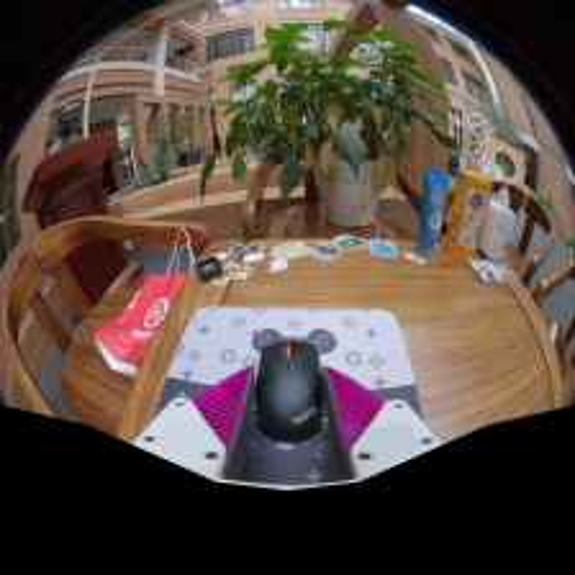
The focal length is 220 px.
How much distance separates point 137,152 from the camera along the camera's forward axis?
337.9cm

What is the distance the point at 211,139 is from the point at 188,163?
1167 millimetres

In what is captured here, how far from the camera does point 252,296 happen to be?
0.984 ft

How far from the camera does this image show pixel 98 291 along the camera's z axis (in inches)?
40.34

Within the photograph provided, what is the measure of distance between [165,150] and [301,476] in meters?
6.19

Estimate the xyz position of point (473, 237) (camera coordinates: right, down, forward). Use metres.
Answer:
(0.358, -0.095, 0.310)

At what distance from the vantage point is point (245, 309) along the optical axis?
0.28 m

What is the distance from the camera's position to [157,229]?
21.51 inches

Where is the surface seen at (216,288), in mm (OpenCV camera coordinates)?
(-103, 3, 316)

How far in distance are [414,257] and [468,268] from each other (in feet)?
0.40

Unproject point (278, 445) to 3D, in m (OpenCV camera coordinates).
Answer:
(-0.008, 0.130, 0.151)

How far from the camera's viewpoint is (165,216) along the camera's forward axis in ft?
4.50

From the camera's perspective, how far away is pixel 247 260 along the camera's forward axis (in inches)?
14.52

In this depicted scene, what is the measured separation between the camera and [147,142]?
355.7 centimetres

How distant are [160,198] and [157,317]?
1821mm

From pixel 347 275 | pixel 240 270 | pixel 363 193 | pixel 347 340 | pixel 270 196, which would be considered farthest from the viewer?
pixel 270 196

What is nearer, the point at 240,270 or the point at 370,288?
the point at 370,288

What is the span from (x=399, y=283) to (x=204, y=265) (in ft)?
0.97

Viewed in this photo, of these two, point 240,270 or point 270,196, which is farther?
point 270,196

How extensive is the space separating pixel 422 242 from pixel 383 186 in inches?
16.40

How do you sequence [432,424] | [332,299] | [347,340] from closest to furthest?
[432,424] → [347,340] → [332,299]

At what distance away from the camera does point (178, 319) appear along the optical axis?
271 millimetres

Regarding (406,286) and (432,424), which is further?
(406,286)
